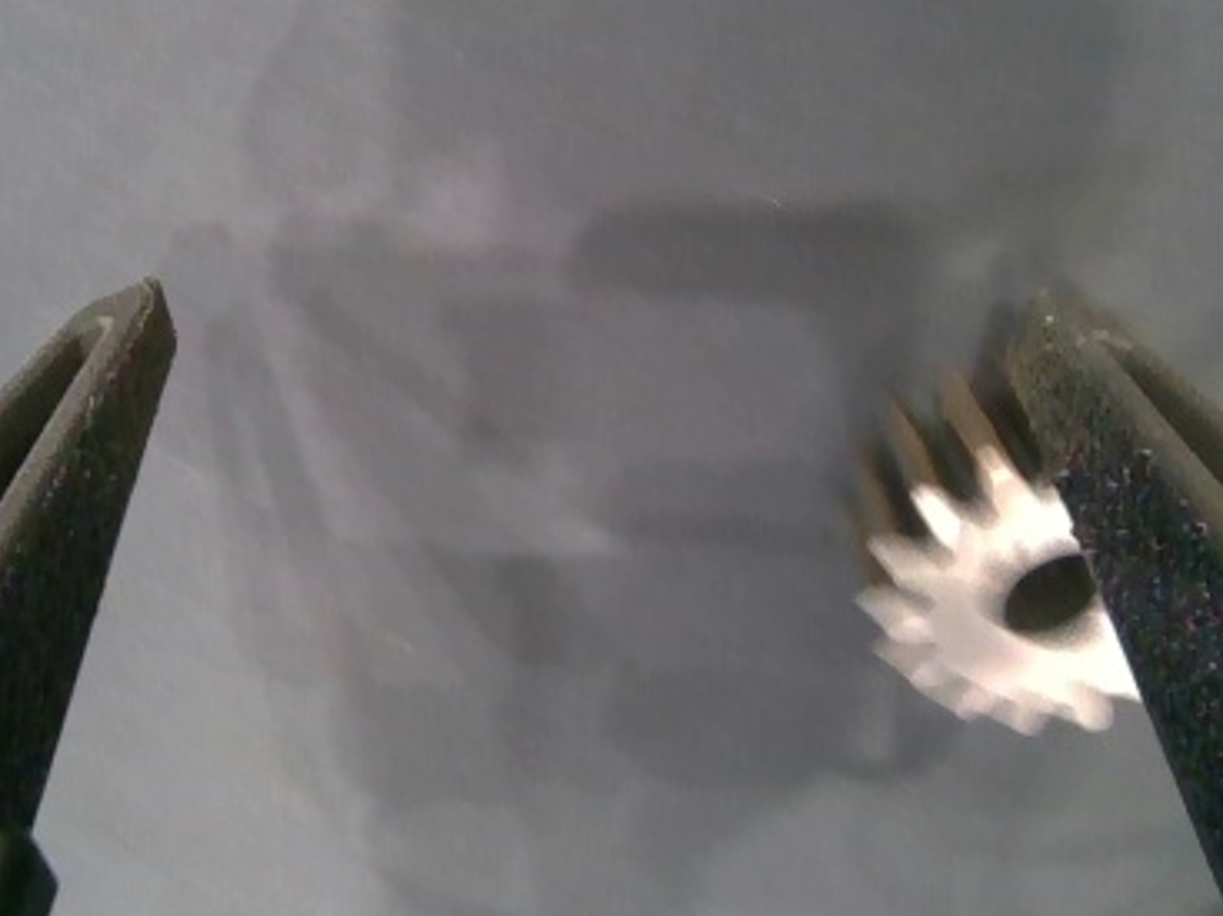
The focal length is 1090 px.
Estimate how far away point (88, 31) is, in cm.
13.4
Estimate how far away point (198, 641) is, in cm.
18.2
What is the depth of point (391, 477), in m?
0.162
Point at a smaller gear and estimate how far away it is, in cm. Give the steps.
Location: (984, 607)
Opposite edges: (898, 410), (1037, 727)
Span in pixels = √((1037 − 898)² + (727 − 410)²) = 346 px
Real span ≈ 4.7 cm
Depth = focal length × real span / span in pixels = 1090 × 4.7 / 346 = 14.8 cm
